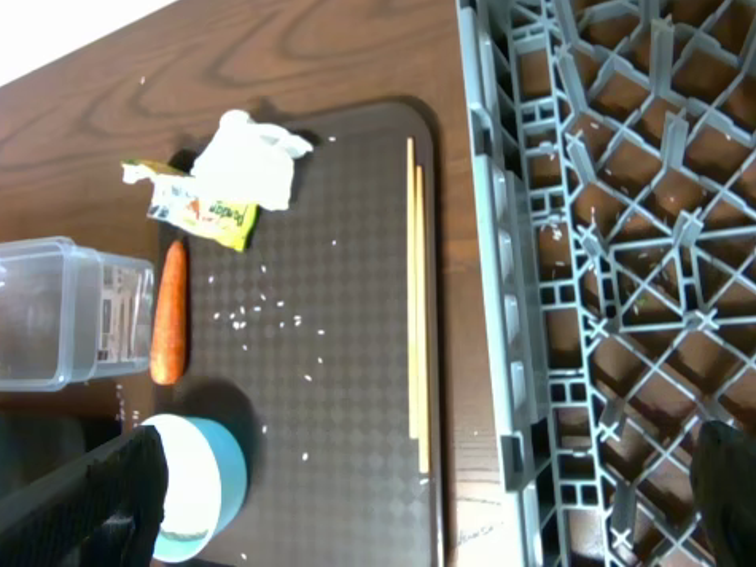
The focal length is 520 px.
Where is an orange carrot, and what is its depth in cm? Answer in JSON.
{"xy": [171, 312], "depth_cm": 48.9}
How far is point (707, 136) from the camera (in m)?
0.337
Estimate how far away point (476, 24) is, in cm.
31.6
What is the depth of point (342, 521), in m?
0.420
